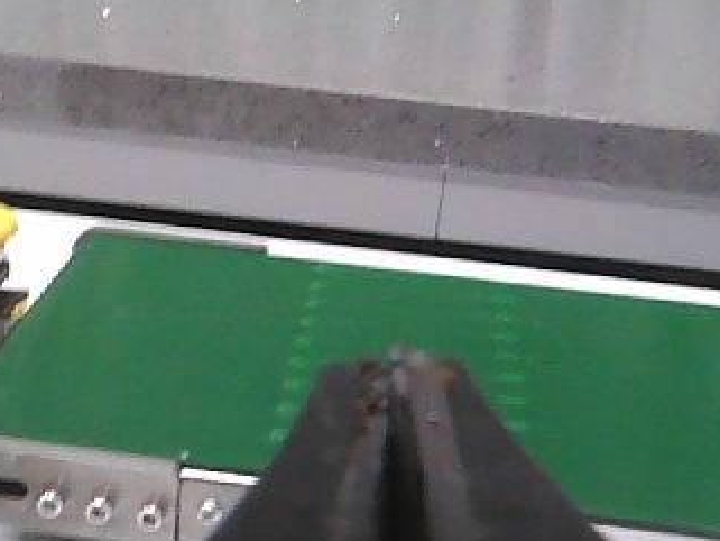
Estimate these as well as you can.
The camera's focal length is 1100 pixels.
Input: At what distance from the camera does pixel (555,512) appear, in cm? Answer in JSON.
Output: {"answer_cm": 8.8}
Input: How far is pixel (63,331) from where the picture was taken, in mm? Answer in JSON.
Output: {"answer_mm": 386}
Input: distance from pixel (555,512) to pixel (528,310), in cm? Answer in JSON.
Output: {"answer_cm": 35.3}
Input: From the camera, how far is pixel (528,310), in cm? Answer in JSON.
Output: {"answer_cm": 43.8}
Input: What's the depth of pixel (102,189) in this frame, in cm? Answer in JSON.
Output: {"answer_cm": 63.0}
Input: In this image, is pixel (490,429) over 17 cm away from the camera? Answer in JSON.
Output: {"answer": false}
